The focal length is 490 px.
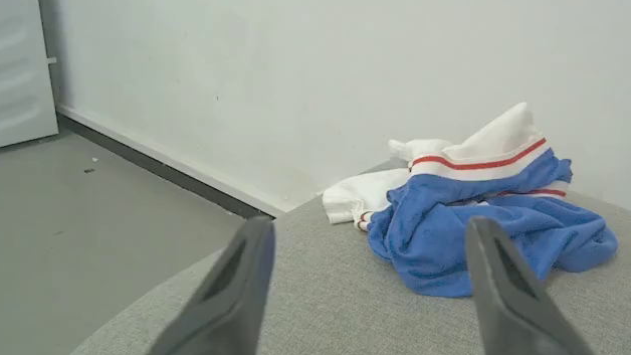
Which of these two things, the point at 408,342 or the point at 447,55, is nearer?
the point at 408,342

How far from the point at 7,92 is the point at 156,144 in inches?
15.29

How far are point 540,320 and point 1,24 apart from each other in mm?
1470

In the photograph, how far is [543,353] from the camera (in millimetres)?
69

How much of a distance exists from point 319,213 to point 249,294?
1.245ft

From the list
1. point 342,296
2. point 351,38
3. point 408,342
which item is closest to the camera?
point 408,342

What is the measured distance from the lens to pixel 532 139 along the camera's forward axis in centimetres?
42.8

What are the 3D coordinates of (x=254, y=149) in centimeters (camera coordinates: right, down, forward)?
(-12.6, -5.9, 108.0)

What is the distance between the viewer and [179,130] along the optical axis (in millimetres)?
1231

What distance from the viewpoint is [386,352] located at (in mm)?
299

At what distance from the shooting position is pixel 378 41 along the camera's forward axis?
31.04 inches

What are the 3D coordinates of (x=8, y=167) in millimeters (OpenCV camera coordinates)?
(-771, -26, 1364)

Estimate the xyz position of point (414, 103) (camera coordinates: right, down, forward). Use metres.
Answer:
(0.157, -0.118, 0.782)

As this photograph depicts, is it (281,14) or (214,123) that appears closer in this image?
(281,14)

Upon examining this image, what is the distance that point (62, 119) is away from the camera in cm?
156.6

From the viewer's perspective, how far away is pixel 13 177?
1.33m

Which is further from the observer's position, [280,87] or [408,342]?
[280,87]

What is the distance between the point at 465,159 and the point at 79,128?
1412mm

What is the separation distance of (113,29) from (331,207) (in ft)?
3.44

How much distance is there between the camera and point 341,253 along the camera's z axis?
1.295ft

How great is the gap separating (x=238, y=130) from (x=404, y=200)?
2.568 ft

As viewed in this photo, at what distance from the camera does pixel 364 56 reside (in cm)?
81.8

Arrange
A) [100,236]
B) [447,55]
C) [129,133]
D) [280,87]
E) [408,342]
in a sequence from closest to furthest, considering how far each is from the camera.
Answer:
[408,342] < [447,55] < [280,87] < [100,236] < [129,133]
